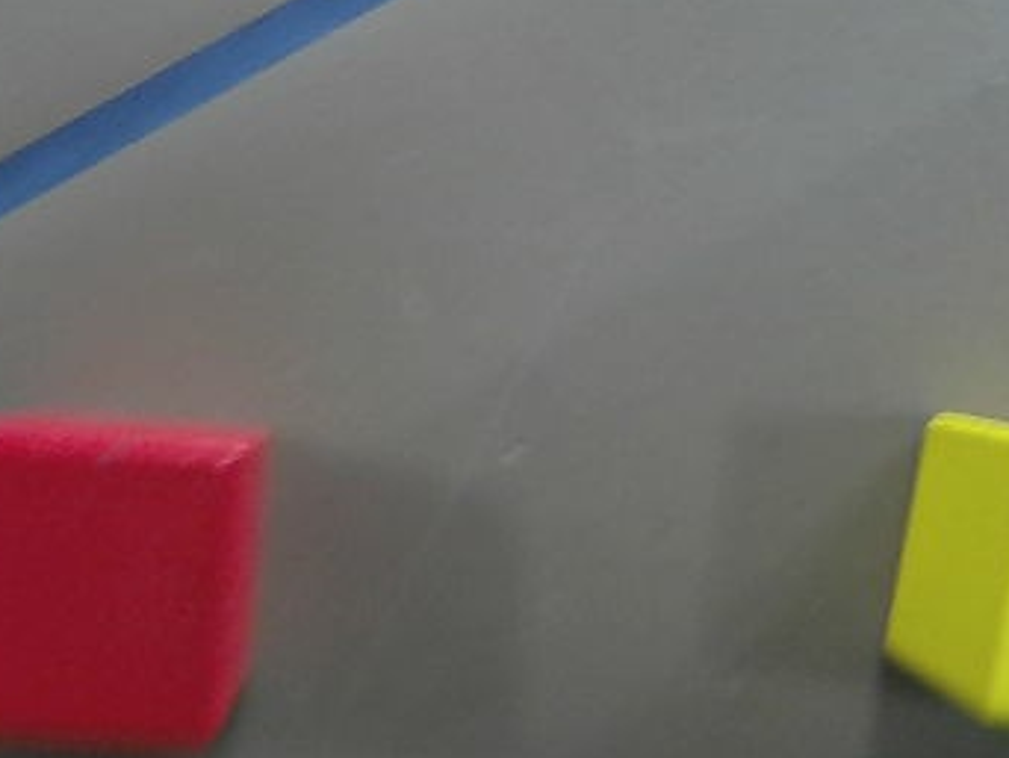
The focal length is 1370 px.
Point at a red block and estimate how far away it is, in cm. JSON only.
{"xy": [98, 538], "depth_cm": 22.4}
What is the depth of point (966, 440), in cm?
26.6
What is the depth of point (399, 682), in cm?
27.5
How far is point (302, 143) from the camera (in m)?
0.277
